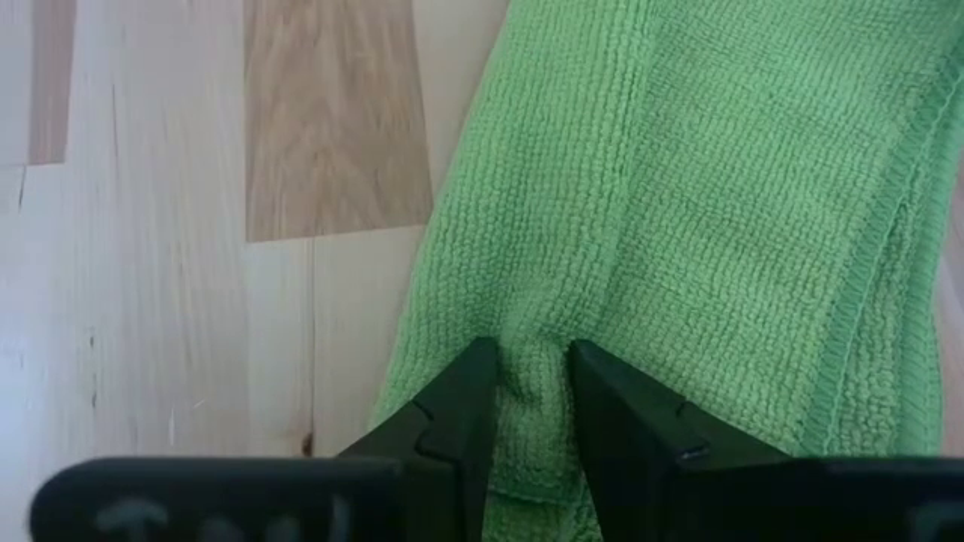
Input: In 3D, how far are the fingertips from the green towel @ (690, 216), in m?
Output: roughly 0.051 m
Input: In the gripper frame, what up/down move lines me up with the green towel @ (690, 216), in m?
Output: up by 0.028 m
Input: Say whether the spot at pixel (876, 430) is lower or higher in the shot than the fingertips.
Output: lower
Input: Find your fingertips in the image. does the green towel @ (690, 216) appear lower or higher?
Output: higher
